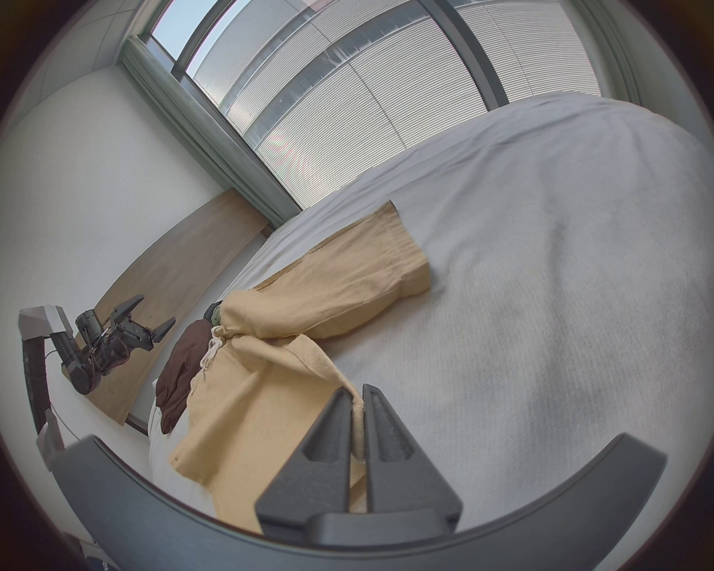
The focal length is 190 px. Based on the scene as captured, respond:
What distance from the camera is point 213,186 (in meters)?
1.11

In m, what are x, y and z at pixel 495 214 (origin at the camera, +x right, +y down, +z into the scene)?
(0.139, -0.072, 0.161)

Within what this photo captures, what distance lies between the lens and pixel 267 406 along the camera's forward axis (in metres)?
0.16

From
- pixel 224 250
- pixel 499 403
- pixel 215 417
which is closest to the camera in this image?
pixel 499 403

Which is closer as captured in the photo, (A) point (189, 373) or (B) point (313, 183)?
(A) point (189, 373)

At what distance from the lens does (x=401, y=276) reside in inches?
5.78

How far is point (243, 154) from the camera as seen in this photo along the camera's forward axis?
38.80 inches

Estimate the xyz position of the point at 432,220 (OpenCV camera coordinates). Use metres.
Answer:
(0.094, -0.080, 0.221)

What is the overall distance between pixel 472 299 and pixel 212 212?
56.12 inches

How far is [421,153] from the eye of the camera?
542 millimetres

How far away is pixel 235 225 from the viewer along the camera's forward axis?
1.12 m

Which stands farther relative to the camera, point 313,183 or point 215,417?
point 313,183

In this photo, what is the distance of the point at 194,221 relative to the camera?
90.7 cm

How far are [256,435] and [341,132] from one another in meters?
1.30

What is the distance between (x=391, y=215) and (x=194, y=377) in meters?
0.53

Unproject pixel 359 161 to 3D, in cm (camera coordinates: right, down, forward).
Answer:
(1.7, -75.1, 105.0)

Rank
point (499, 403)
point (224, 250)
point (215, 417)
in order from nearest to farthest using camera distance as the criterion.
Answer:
point (499, 403) < point (215, 417) < point (224, 250)

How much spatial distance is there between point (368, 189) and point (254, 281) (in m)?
0.47

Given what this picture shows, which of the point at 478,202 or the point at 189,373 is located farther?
the point at 189,373

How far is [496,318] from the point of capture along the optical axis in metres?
0.10

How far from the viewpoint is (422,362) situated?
0.12 metres

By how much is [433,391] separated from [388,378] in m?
0.03

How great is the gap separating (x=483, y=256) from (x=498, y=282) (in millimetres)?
32
